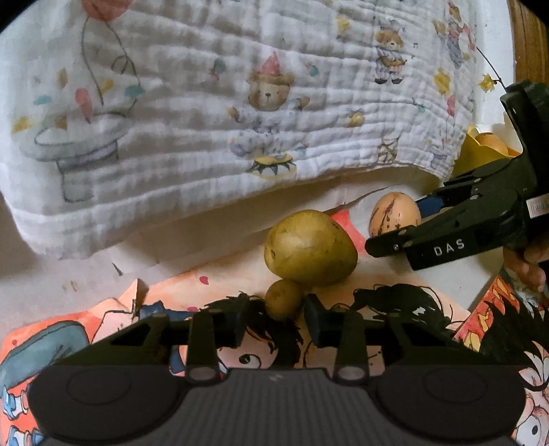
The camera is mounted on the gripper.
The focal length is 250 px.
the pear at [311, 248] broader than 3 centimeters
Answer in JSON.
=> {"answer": true}
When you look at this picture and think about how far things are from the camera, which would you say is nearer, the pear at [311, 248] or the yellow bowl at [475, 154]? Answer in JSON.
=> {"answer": "pear"}
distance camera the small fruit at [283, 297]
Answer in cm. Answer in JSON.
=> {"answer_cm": 15.9}
